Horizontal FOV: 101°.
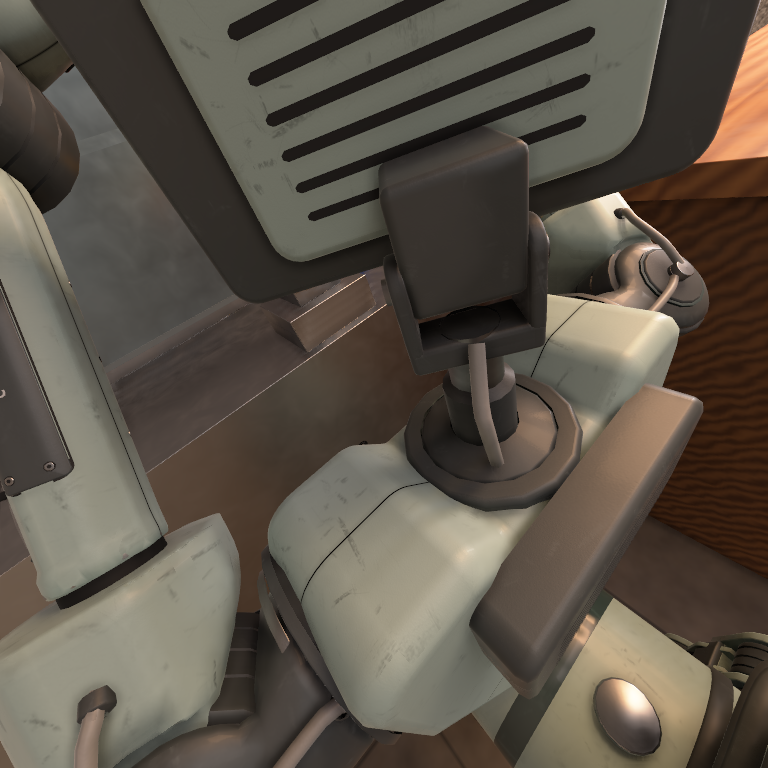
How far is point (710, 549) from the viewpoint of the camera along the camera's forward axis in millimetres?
956

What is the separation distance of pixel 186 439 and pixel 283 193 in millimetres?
503

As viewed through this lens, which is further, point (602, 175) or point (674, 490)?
point (674, 490)

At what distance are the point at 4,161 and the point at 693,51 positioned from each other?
314 mm

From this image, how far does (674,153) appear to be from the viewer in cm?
14.9

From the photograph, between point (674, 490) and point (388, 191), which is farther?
point (674, 490)

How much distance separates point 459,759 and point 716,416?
1045mm

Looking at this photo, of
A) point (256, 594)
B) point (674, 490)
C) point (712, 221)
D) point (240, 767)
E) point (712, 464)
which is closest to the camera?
point (240, 767)

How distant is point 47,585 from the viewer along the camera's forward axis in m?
0.133

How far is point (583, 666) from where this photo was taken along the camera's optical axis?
385 millimetres

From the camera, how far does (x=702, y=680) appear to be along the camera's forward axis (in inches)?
14.45

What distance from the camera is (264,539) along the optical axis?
68.5 cm

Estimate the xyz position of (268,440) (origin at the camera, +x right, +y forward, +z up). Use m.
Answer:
(-0.219, 0.602, -0.107)

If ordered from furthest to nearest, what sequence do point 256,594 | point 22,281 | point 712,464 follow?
point 712,464
point 256,594
point 22,281

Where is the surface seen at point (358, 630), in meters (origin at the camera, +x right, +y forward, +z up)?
(-0.010, 0.121, -0.094)

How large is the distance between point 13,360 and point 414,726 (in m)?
0.237

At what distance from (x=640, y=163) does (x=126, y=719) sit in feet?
1.037

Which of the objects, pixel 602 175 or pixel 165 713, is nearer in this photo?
pixel 165 713

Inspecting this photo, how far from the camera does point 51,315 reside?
15.0cm

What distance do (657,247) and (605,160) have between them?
195 millimetres

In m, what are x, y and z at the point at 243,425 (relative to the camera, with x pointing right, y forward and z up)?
(-0.247, 0.559, -0.073)

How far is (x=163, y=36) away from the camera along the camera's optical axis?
0.109 metres

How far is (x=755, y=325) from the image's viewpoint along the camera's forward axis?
573 millimetres
